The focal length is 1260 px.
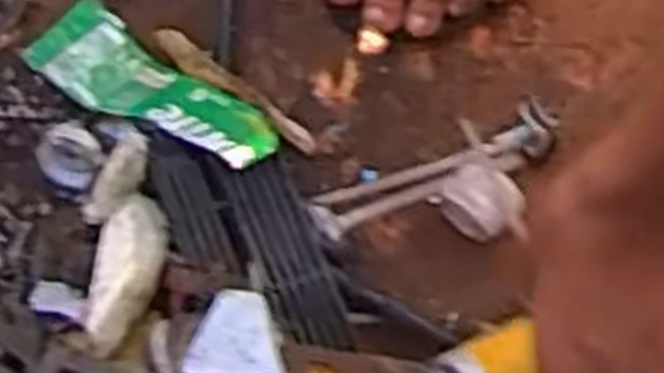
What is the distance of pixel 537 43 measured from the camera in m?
0.66

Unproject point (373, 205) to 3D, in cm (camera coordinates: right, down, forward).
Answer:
(2.0, 0.9, 61.1)

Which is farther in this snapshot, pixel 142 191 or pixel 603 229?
pixel 142 191

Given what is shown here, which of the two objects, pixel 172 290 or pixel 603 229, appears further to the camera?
pixel 172 290

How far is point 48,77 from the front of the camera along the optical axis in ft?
2.03

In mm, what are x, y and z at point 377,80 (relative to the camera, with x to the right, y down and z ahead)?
(23, -54, 647)

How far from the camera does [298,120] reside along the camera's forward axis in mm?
630

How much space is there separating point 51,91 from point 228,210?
0.12m

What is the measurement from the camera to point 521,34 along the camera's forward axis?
2.174ft

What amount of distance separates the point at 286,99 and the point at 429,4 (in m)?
0.09

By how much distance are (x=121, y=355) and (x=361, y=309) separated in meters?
0.12

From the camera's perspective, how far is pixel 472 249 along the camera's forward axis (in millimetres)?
616

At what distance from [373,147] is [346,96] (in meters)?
0.03

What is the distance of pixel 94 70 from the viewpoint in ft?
2.05

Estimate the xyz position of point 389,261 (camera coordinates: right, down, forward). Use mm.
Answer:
(27, 36, 612)

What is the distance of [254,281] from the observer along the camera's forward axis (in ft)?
1.85

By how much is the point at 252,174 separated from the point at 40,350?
5.12 inches

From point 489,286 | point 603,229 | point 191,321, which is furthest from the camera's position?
point 489,286

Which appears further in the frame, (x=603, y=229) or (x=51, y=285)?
(x=51, y=285)

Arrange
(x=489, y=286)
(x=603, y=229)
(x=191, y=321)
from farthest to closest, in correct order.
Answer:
(x=489, y=286), (x=191, y=321), (x=603, y=229)

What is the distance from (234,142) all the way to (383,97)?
10.2cm

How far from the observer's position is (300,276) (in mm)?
584

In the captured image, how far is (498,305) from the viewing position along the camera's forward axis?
0.61m
